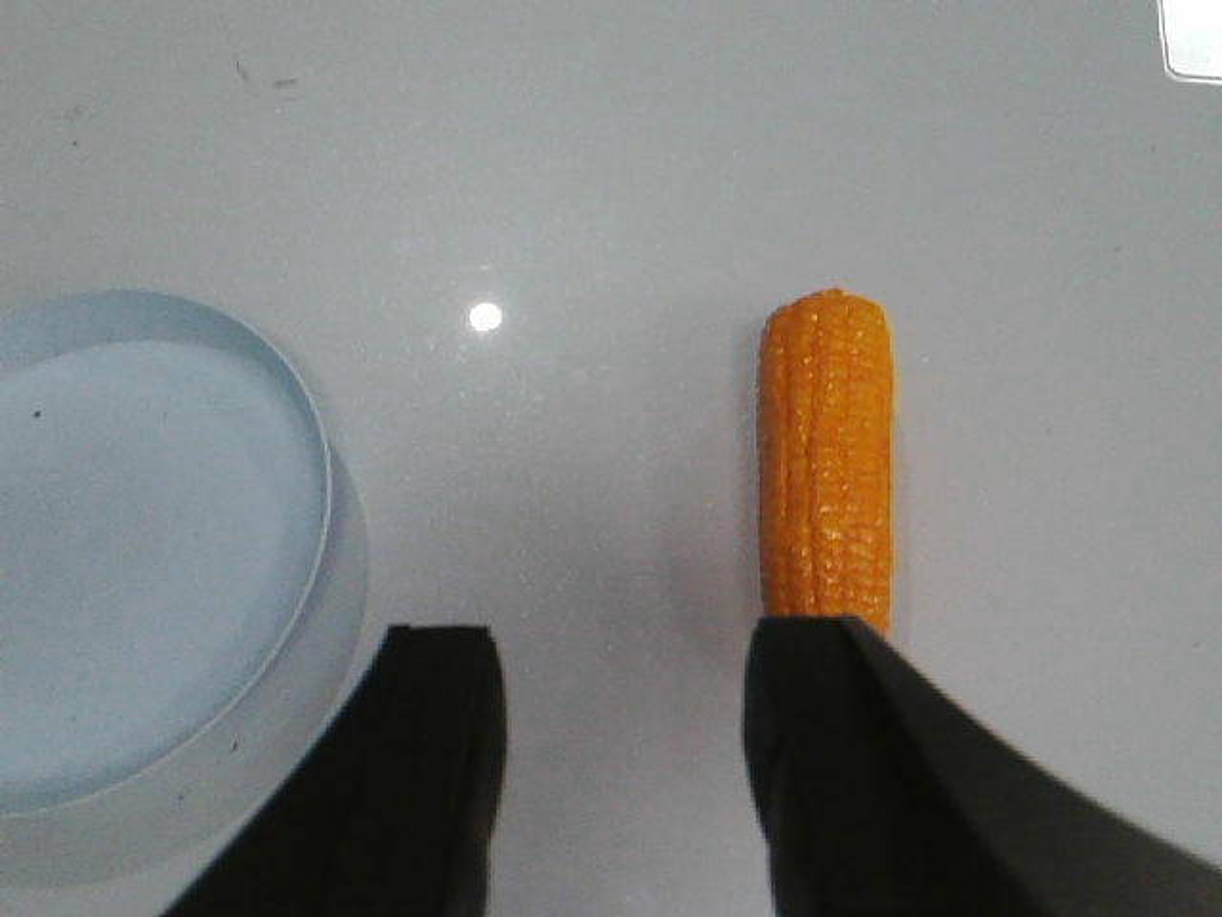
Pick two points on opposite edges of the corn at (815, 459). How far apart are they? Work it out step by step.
Actual span ≈ 4.0 cm
Edge pixels: (758, 459), (887, 460)
Span in the image = √((887 − 758)² + (460 − 459)²) = 129 px
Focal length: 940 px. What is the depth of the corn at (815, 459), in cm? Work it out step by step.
Distance = focal length × actual span ÷ span in the image = 940 × 4.0 ÷ 129 = 29.1 cm
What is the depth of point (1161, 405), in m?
0.332
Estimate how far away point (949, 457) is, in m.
0.328
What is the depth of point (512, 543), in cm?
32.4
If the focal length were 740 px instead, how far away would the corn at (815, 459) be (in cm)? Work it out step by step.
Distance = focal length × actual span ÷ span in the image = 740 × 4.0 ÷ 129 = 22.9 cm
